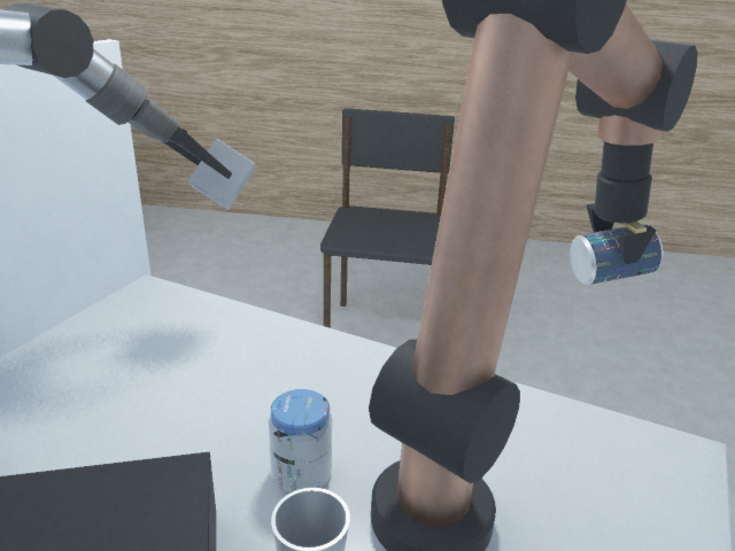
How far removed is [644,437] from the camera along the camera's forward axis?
2.728 feet

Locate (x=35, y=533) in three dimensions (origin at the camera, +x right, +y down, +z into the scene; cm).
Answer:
(-29.2, 22.7, 55.5)

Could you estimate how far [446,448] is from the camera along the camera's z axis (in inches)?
22.40

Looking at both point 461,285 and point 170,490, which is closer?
point 461,285

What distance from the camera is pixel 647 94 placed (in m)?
0.739

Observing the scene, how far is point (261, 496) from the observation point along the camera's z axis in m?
0.721

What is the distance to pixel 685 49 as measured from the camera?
0.733 m

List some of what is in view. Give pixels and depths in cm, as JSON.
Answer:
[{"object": "jar", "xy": [300, 440], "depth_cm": 68.5}, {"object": "can", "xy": [608, 260], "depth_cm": 88.3}, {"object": "box", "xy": [218, 181], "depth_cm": 87.6}]

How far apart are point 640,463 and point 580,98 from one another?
0.470 metres

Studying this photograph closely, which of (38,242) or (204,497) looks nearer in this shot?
(204,497)

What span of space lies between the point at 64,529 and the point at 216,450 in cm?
23.8

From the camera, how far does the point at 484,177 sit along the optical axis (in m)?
0.508

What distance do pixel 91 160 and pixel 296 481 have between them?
62.5 centimetres

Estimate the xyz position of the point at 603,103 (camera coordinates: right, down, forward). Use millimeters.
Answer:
(297, -216, 788)

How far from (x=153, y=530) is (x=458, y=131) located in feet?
1.445

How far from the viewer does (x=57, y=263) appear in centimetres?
99.3

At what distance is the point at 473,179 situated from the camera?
1.682ft
